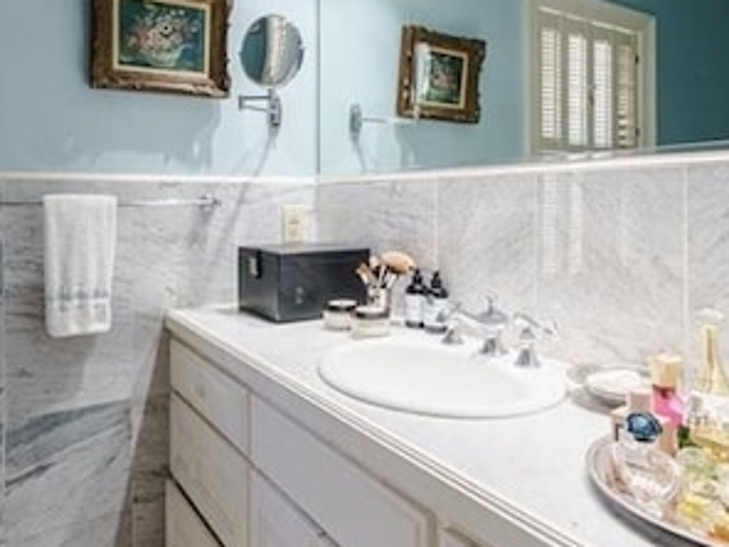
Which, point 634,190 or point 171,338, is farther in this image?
point 171,338

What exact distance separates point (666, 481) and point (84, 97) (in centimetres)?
152

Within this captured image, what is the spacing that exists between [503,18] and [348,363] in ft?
2.80

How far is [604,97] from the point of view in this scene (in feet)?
3.67

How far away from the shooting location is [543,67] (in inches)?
49.1

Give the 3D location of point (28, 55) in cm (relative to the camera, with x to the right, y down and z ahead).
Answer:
(-84, -55, 143)

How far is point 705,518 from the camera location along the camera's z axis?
594 millimetres

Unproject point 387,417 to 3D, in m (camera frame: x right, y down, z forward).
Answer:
(0.03, 0.19, 0.87)

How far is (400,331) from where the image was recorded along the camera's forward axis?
4.58 feet

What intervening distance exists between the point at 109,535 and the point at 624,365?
1398mm

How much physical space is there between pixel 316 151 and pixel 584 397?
4.01ft

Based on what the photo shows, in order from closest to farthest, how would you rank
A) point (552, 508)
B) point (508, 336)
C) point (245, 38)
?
point (552, 508)
point (508, 336)
point (245, 38)

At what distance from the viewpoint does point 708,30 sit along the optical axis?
0.96 m

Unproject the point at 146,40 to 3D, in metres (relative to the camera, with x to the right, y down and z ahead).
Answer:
(-0.60, -0.65, 1.56)

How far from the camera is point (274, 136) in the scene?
1828mm

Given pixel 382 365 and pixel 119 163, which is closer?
pixel 382 365

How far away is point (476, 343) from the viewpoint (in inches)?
49.8

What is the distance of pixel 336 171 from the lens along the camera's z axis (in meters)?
1.86

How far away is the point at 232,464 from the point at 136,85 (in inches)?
39.2

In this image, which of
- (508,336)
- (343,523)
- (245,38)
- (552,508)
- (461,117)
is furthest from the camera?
(245,38)

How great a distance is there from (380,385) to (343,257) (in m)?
0.44

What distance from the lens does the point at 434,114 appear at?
60.0 inches

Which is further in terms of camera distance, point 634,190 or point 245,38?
point 245,38
